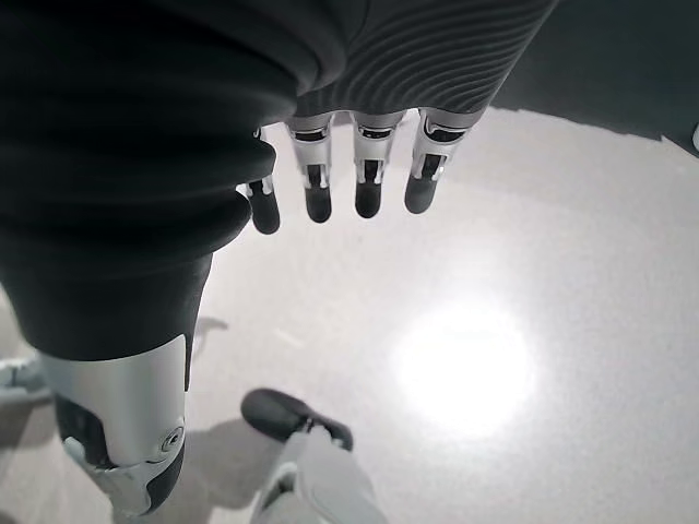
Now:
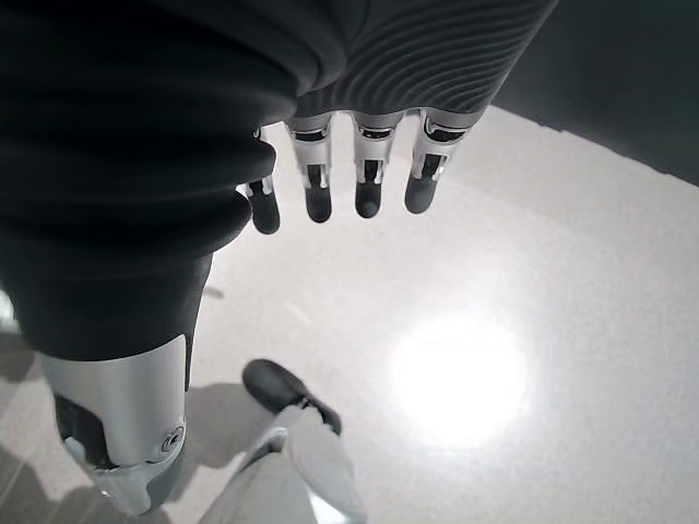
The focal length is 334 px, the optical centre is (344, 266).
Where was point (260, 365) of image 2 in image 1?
[258, 395]
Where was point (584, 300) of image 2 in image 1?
[570, 270]
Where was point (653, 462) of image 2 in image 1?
[666, 418]
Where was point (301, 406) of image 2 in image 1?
[307, 429]
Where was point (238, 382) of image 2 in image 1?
[239, 417]
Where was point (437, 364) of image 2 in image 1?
[437, 358]
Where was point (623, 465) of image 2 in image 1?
[637, 427]
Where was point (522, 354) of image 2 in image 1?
[519, 333]
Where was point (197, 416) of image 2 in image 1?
[205, 455]
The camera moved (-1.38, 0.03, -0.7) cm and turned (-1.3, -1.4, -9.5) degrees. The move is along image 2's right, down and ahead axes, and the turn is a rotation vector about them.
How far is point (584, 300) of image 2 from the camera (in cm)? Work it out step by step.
Same point in image 1: (570, 270)
Lens distortion: small
Corrected for the turn = (570, 270) rotated by (1.3, 1.4, 9.5) degrees = (579, 301)
Shift in x = 579 - 584 = -5 px, too small to triangulate
Estimated depth ≈ 58.1 cm
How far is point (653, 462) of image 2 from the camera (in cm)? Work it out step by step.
Same point in image 1: (666, 418)
Lens distortion: small
Corrected for the turn = (666, 418) rotated by (1.3, 1.4, 9.5) degrees = (649, 464)
Shift in x = 649 - 653 = -4 px, too small to triangulate
Estimated depth ≈ 51.2 cm
